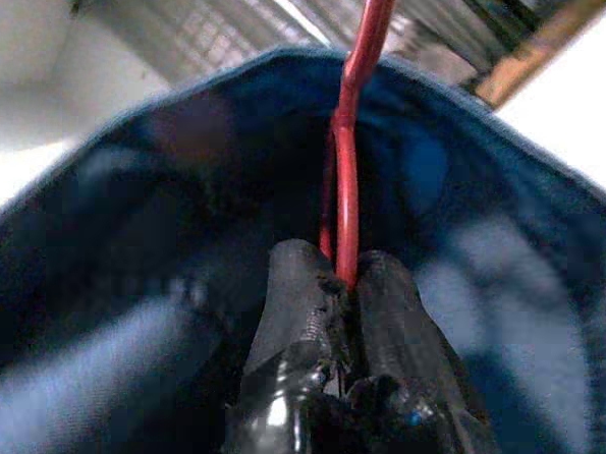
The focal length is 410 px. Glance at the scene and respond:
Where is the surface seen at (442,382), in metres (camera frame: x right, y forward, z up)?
(0.020, 0.060, -0.023)

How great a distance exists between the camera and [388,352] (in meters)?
0.063

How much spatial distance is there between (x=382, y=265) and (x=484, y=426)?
0.034m

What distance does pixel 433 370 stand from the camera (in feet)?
0.200

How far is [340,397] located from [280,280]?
0.079 feet

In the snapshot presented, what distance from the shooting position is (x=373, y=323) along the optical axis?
69 mm

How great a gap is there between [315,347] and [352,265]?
0.026m

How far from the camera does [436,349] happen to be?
6.5cm

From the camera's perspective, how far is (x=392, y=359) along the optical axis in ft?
0.202

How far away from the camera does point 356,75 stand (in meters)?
0.087

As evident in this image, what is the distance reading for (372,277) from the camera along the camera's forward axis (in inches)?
3.18

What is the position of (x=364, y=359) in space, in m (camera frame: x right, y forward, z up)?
(0.009, 0.064, -0.021)

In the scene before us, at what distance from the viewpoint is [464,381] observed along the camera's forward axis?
0.205ft

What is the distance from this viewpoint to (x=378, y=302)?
0.073 m

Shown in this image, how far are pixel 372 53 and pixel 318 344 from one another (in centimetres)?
5.8

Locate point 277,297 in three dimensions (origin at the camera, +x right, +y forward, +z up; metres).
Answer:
(-0.004, 0.072, -0.012)
